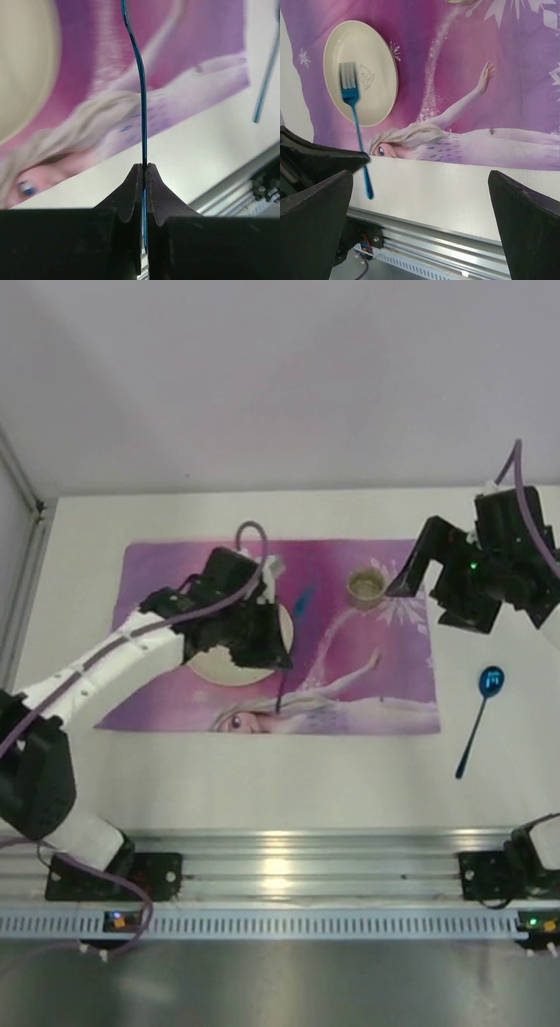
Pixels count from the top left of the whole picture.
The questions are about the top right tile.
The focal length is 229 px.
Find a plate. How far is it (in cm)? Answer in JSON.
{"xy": [376, 58], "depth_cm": 42.9}
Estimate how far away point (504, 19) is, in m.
0.303
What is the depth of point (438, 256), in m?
0.511
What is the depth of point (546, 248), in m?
0.080
